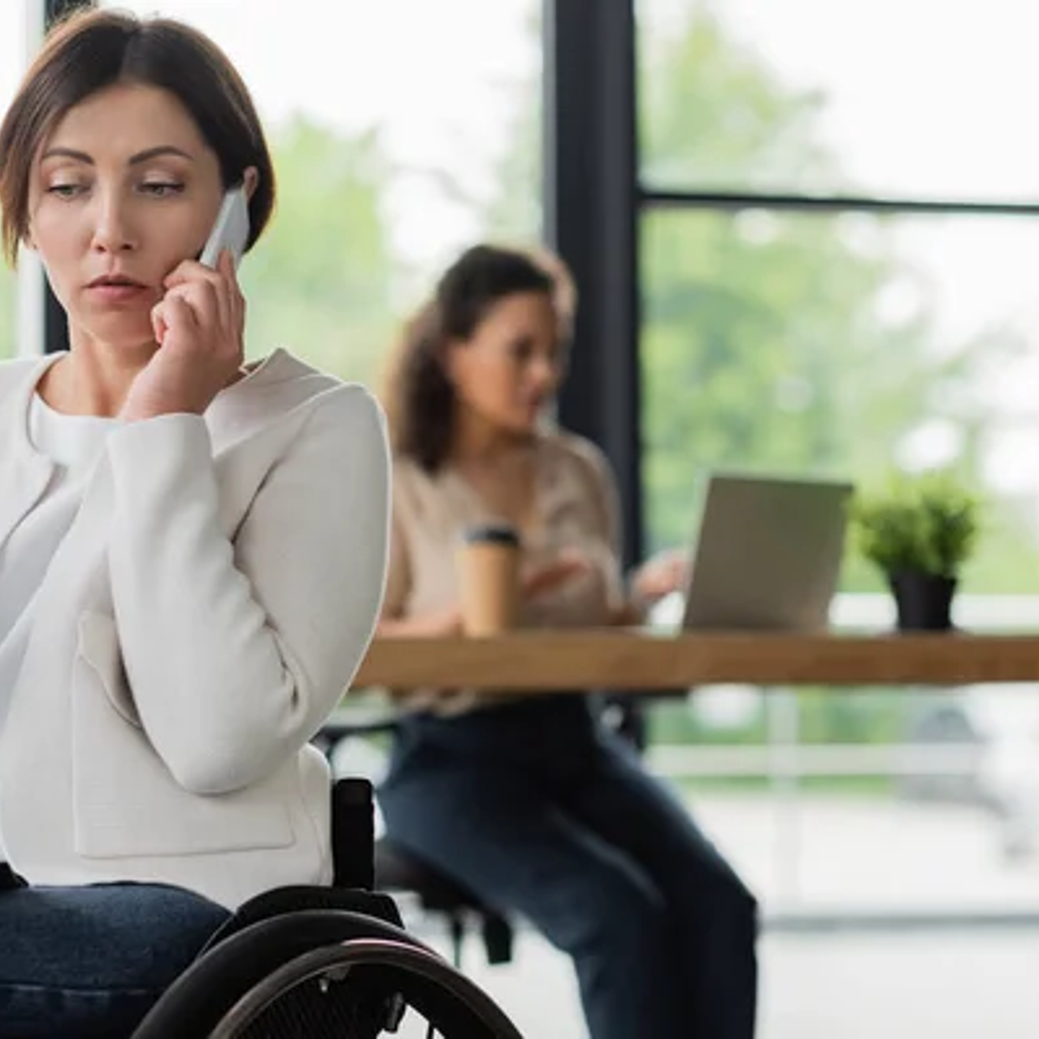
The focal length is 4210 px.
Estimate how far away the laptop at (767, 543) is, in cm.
553.2
